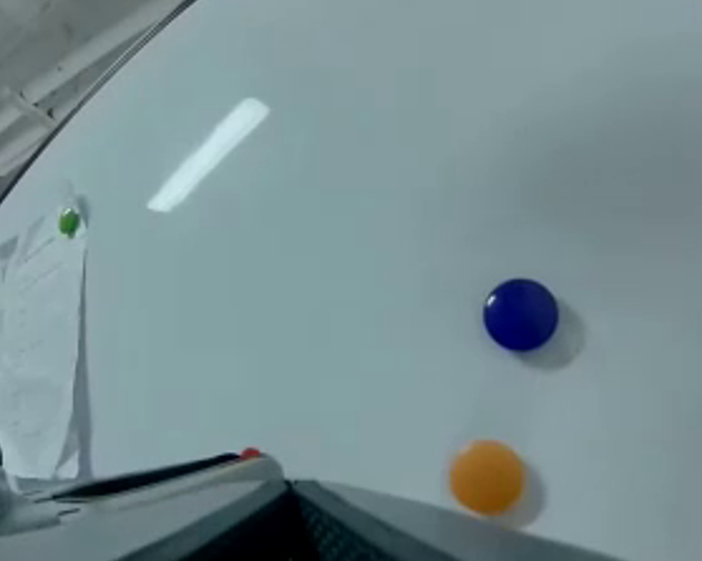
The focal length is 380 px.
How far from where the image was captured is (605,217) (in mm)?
152

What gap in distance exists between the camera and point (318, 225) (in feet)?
0.678

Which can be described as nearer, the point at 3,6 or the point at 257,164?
the point at 257,164

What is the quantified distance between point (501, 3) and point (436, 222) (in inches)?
5.55

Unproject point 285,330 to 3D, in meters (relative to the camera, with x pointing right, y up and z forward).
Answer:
(-0.034, -0.027, 0.199)

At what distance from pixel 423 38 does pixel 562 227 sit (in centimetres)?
13.6

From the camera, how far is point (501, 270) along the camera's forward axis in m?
0.164

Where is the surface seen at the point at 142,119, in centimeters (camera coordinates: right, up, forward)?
(-19.4, 15.8, 31.6)

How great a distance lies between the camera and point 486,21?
0.637 feet

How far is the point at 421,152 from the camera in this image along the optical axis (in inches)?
7.57

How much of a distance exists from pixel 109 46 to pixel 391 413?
1793mm

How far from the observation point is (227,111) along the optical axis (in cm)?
26.3

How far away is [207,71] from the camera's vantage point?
0.288m

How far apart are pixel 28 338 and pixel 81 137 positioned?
248mm

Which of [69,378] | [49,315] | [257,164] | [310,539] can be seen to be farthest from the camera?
[49,315]

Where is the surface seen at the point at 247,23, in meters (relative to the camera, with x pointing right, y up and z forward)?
(-0.080, 0.219, 0.282)

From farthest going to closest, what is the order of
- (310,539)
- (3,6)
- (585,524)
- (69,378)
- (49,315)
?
(3,6) > (49,315) > (69,378) > (585,524) > (310,539)

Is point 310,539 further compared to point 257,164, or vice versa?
point 257,164

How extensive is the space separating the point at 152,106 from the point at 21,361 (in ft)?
1.026

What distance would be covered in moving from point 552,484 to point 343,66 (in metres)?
0.248

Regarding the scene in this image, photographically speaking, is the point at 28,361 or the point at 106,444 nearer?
the point at 106,444

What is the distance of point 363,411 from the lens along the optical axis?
173 mm

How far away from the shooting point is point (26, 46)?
1.590m
